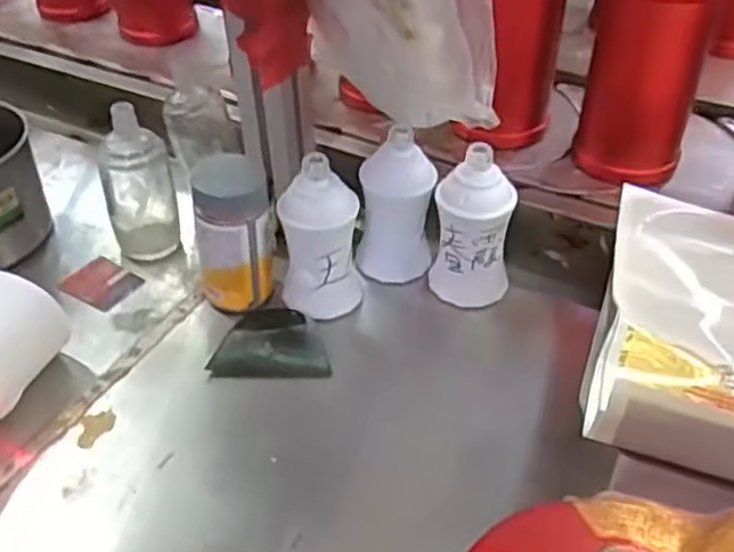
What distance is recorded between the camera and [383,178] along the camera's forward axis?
0.543 meters

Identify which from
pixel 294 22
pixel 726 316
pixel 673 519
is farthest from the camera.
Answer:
pixel 294 22

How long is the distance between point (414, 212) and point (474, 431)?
0.171 m

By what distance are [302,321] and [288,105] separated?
15.7 centimetres

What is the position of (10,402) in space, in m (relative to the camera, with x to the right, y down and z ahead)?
(-0.227, 0.080, 0.476)

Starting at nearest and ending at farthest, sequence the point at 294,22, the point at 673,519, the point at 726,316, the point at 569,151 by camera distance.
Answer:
the point at 673,519
the point at 726,316
the point at 294,22
the point at 569,151

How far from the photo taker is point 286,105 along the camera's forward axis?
21.38 inches

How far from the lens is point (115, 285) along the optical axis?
0.581m

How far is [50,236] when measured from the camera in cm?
63.1

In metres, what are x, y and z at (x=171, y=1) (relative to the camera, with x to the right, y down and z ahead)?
(-0.217, -0.305, 0.832)

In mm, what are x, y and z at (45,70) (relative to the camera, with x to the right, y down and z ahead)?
(-348, -222, 807)

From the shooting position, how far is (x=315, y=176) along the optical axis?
1.654ft

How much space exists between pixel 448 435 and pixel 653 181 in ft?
0.912

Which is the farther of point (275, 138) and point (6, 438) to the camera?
point (275, 138)

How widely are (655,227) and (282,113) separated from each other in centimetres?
27.4

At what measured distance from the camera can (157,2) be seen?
0.820 m

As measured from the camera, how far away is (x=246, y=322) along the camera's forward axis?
0.536 metres

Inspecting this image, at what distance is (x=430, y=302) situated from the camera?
0.573 m

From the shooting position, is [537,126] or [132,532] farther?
[537,126]

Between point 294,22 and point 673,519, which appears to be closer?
point 673,519

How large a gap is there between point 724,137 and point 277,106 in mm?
415

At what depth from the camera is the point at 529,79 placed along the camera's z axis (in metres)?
0.646

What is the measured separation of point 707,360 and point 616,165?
0.782 ft
